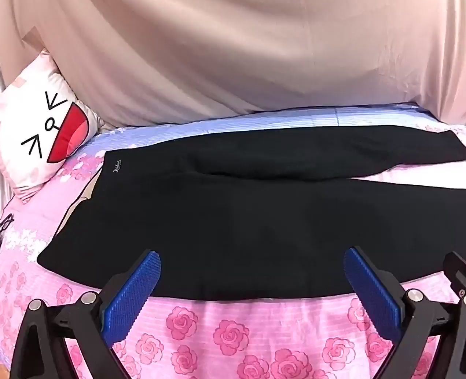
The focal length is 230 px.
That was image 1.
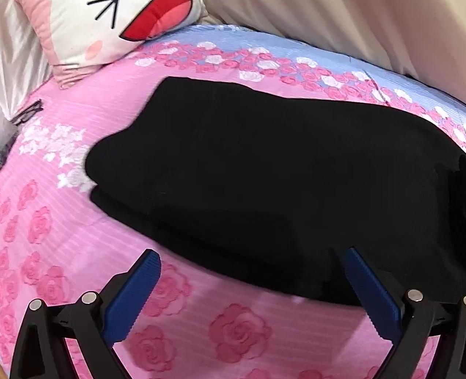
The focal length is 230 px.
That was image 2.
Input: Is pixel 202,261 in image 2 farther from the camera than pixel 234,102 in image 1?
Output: no
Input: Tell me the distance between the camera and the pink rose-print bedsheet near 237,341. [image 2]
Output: approximately 11.6 cm
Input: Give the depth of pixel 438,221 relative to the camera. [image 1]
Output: approximately 22.8 cm
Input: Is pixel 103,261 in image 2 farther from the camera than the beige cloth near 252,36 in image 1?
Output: no
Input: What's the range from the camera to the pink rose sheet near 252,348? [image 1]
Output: approximately 17.9 cm
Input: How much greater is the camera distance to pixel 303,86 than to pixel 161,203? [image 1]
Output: approximately 9.9 cm
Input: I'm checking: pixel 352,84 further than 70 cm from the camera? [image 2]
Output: no
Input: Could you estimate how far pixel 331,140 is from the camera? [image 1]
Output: approximately 41.1 cm
